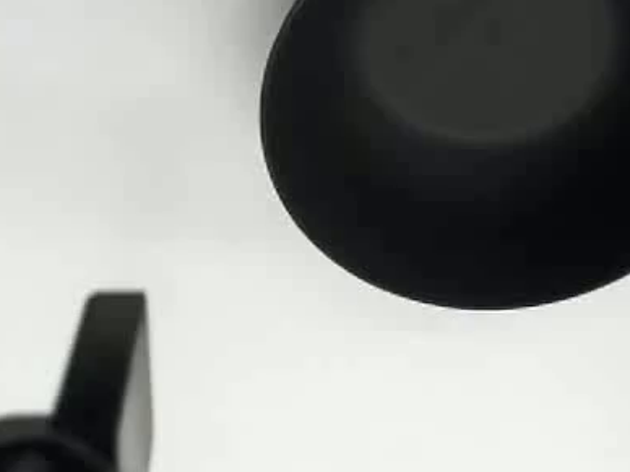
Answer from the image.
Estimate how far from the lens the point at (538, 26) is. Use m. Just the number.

0.478

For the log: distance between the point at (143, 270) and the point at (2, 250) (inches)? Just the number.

2.7

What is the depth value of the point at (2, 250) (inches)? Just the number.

22.2

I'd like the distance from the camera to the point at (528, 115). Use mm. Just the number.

497

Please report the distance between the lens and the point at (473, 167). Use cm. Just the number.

50.7

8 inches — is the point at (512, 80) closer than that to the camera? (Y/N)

N

